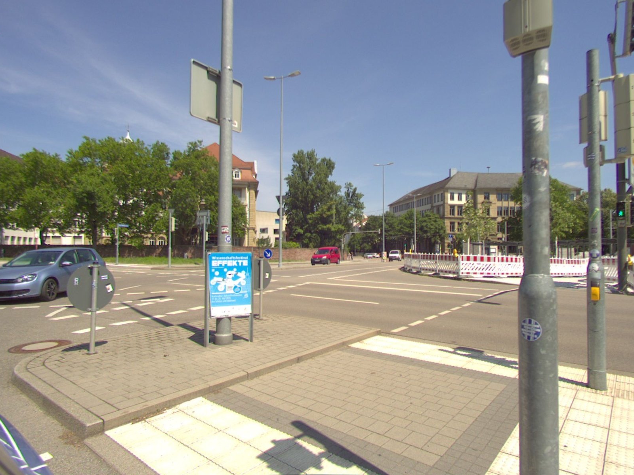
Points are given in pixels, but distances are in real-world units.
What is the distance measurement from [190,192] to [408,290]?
51290 mm

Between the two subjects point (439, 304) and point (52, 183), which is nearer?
point (439, 304)

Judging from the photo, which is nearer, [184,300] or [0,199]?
[184,300]

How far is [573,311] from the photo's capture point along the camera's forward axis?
8.74 m

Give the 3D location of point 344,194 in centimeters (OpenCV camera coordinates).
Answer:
(546, -832, 7892)

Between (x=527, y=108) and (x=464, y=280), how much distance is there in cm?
1773

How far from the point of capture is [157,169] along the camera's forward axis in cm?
6100

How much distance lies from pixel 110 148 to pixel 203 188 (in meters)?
14.7

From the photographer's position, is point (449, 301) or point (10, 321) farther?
point (449, 301)

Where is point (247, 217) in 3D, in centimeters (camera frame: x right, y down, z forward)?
(-1404, -381, 7995)

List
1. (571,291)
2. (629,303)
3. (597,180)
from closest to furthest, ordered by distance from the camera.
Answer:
(597,180) < (629,303) < (571,291)

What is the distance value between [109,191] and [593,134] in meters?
53.4

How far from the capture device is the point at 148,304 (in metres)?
10.5

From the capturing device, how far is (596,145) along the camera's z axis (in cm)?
411

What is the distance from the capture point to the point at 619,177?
14226mm

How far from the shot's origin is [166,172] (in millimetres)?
62192

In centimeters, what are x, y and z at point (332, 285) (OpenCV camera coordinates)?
(59, 176, 1489)

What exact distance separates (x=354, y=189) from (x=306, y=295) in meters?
68.7

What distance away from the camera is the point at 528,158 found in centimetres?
177

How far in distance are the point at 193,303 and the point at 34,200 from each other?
6094cm

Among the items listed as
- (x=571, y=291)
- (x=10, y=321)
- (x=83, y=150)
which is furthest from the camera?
(x=83, y=150)

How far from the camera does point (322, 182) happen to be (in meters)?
79.0

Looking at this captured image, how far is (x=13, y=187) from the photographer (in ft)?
191
